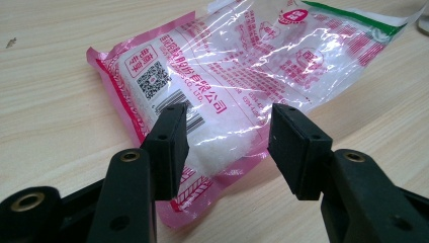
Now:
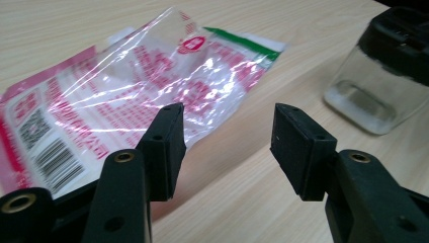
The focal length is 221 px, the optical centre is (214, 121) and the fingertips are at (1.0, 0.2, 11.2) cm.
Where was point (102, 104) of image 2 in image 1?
[214, 64]
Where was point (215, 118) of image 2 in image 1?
[326, 89]
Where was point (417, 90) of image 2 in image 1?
out of view
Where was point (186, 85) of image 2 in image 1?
[294, 54]
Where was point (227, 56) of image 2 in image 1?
[335, 28]
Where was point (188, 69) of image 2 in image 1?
[293, 39]
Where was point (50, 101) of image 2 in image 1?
[168, 55]
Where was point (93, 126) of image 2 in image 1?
[211, 82]
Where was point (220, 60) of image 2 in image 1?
[328, 32]
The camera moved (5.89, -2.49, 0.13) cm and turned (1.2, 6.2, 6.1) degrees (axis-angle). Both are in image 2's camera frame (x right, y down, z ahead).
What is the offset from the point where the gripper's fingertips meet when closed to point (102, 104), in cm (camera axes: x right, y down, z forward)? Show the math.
In image 1: (214, 64)
Lens distortion: small
Corrected for the turn = (214, 64) rotated by (-1.2, -6.2, -6.1) degrees = (184, 70)
Disparity in x = 184 - 102 = 82 px
Pixels from centre = 184 - 214 = -30 px
Depth = (focal length × move right - pixels from centre × move ahead) / disparity = (221 × 5.89 - (-30) × 0.13) / 82 = (1301.69 - (-3.9)) / 82 = 1305.59 / 82 = 15.9 cm
Right of the camera = (x - centre x) × depth / focal length = (102 - 214) × 15.9 / 221 = -8.1 cm
Down from the camera = (y - centre y) × depth / focal length = (104 - 121) × 15.9 / 221 = -1.2 cm
Offset = (right, down, depth) - fingertips = (-8.1, -1.2, 15.9) - (1.0, 0.2, 11.2) = (-9.1, -1.4, 4.7) cm
Would the fingertips close on that exact spot? no
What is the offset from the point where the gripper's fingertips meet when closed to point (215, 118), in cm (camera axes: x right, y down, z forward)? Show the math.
In image 1: (326, 89)
Lens distortion: small
Corrected for the turn = (326, 89) rotated by (-1.2, -6.2, -6.1) degrees = (294, 85)
Disparity in x = 294 - 215 = 79 px
Pixels from centre = 294 - 214 = 80 px
Depth = (focal length × move right - pixels from centre × move ahead) / disparity = (221 × 5.89 - 80 × 0.13) / 79 = (1301.69 - 10.4) / 79 = 1291.29 / 79 = 16.3 cm
Right of the camera = (x - centre x) × depth / focal length = (215 - 214) × 16.3 / 221 = 0.1 cm
Down from the camera = (y - centre y) × depth / focal length = (118 - 121) × 16.3 / 221 = -0.2 cm
Offset = (right, down, depth) - fingertips = (0.1, -0.2, 16.3) - (1.0, 0.2, 11.2) = (-0.9, -0.4, 5.1) cm
Would the fingertips close on that exact spot? no
